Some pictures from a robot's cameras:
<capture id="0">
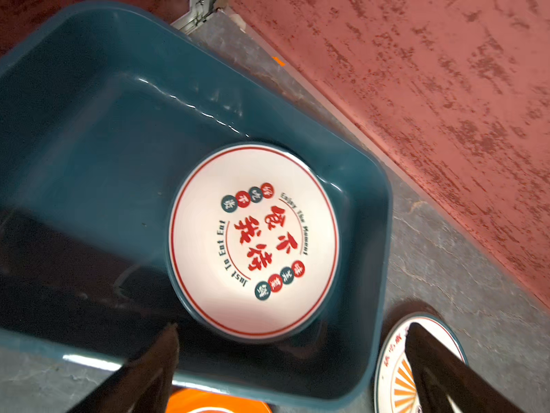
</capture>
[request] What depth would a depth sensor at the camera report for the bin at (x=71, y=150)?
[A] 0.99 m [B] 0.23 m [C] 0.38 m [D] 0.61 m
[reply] [B]
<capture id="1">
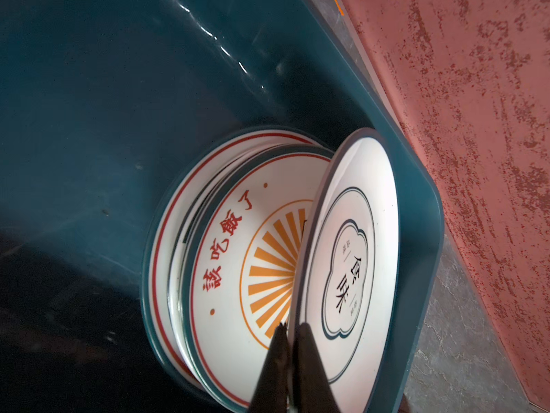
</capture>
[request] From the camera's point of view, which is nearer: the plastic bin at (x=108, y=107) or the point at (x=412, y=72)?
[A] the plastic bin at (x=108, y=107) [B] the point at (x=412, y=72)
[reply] [A]
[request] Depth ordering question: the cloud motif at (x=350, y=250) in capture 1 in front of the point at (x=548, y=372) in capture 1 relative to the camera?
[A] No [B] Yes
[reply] [B]
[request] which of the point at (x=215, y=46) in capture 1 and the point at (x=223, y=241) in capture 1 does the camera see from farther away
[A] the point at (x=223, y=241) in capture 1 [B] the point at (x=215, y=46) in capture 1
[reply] [B]
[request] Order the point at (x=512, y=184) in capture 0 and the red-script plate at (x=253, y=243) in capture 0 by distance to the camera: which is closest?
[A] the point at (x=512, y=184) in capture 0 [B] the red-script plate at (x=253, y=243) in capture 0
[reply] [B]
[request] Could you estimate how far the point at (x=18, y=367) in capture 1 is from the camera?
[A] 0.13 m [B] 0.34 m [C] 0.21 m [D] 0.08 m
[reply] [A]
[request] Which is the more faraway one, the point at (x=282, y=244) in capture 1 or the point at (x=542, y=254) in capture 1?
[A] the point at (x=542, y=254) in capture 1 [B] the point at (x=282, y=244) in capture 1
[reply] [A]
